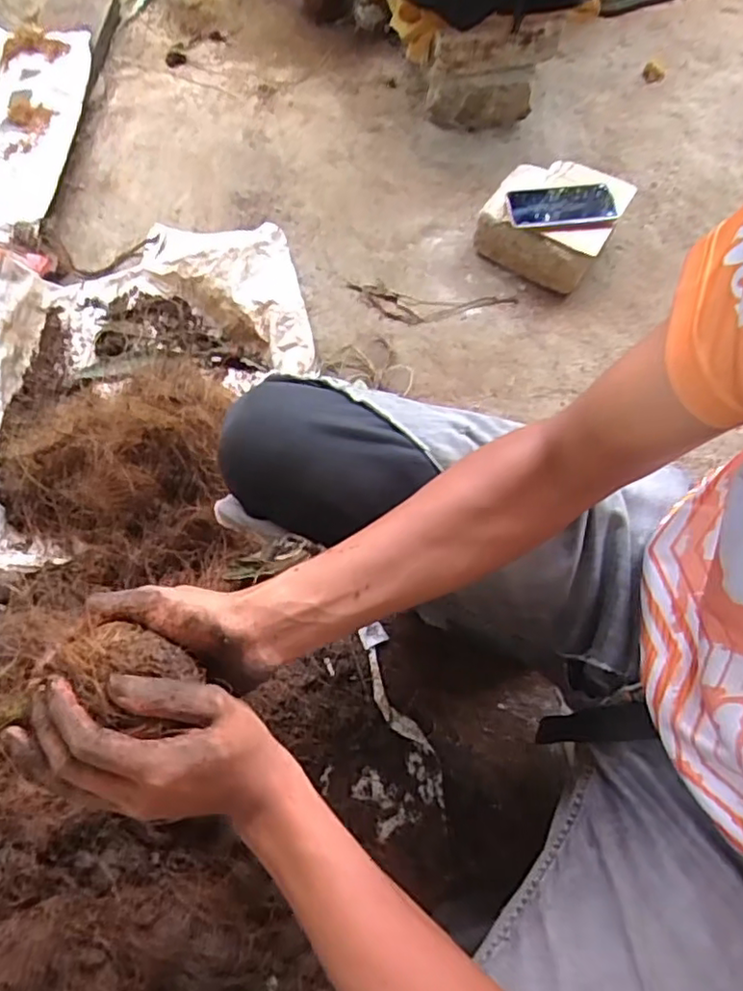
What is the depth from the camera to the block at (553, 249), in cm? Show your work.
Edges: (584, 165), (517, 276)
Real size across the view ~ 21.6 cm
Size in pixels = sqrt((584 - 517)**2 + (276 - 165)**2) = 130 px
Focal length ~ 620 px
Depth = focal length * real size / size in pixels = 620 * 21.6 / 130 = 103.0 cm
